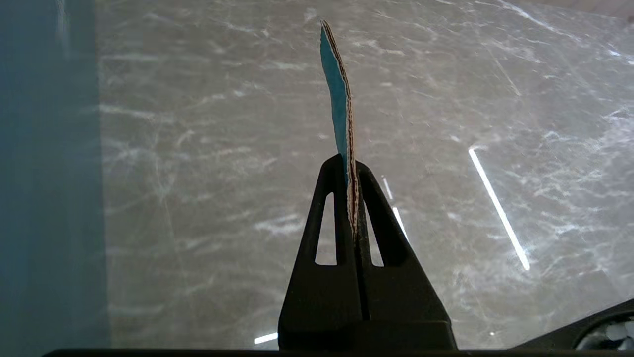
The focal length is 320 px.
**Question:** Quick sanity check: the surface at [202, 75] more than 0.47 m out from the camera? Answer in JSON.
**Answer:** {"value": false}

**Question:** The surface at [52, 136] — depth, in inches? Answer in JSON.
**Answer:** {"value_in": 9.1}

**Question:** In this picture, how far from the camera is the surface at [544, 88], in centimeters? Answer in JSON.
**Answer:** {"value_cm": 48.0}

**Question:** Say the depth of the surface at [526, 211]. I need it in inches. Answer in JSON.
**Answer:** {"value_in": 13.8}

